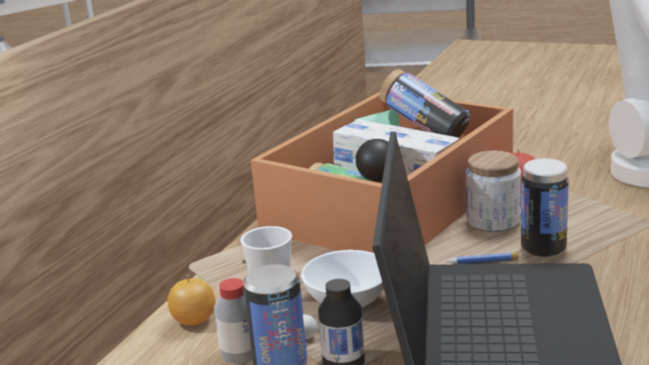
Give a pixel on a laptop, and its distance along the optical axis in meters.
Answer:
[482,298], 1.209 meters

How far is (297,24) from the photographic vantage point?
2.20 meters

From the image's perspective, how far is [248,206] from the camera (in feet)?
6.77

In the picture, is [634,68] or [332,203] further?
[634,68]

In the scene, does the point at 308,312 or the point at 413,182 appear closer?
the point at 308,312

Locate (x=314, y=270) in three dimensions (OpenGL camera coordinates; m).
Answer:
(-0.013, -0.120, -1.272)

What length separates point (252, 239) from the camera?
1.27 m

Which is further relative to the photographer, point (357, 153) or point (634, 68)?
point (634, 68)

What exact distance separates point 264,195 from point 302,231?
0.08m

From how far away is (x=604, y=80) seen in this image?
6.768ft

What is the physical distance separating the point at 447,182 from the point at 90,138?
0.59 meters

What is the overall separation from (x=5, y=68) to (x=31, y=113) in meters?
0.09

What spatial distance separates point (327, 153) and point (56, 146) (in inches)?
17.46

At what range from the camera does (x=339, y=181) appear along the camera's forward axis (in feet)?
4.39

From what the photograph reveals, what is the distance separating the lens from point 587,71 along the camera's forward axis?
2.13m

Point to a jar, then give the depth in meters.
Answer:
(493, 191), 1.379 meters

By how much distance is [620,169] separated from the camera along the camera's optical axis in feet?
5.05

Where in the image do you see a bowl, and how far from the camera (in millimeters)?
[346,269], 1290 millimeters

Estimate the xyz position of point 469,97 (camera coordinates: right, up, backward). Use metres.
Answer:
(0.315, 0.185, -2.019)

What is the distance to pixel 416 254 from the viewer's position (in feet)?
3.90
